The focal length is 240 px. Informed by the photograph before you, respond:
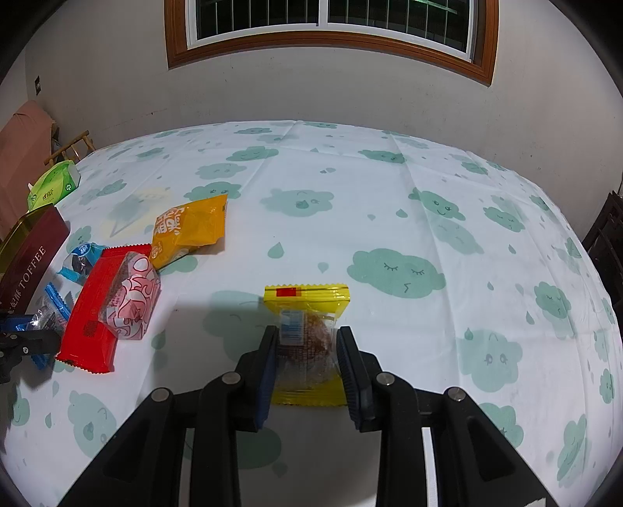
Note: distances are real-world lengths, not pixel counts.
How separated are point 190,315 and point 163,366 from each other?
3.8 cm

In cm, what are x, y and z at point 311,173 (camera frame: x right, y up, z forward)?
(0.5, 10.6, 25.0)

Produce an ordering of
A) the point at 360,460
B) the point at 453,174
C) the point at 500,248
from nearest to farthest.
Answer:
1. the point at 360,460
2. the point at 500,248
3. the point at 453,174

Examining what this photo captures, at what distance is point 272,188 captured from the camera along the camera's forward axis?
0.23 metres

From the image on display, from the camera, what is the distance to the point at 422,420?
6.1cm

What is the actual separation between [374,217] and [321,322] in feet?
0.43

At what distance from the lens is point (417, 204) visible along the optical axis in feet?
0.72

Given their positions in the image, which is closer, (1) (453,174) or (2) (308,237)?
(2) (308,237)

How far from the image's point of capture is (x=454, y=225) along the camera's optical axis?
200 millimetres

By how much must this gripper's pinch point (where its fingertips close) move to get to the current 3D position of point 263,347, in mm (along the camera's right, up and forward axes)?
(-18, 6, -39)

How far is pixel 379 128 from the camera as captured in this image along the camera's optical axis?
0.91m

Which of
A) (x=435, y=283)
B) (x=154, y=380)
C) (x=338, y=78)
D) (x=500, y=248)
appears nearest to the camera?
(x=154, y=380)

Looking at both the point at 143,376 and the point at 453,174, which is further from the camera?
the point at 453,174

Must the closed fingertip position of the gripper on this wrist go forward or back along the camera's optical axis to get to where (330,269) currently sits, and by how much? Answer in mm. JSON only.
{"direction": "forward", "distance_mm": 33}

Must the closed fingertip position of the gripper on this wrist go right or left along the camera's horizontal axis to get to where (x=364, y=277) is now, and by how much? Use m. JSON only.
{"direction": "right", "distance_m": 0.037}

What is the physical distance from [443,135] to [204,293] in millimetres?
1182

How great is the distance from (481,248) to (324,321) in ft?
0.59

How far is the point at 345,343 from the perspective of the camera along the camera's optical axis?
0.10 meters

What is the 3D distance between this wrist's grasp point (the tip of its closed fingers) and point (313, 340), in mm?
29

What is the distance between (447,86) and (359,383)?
1.19m

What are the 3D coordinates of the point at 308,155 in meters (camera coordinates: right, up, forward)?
(0.002, 0.147, 0.284)

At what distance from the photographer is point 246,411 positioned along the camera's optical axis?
0.06m

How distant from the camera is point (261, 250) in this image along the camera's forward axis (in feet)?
0.57

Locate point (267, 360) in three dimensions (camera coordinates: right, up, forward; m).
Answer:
(-0.015, -0.034, 0.085)

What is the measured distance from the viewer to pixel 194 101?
2.927ft

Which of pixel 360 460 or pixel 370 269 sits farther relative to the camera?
pixel 370 269

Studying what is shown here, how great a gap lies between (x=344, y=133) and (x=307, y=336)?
0.37 m
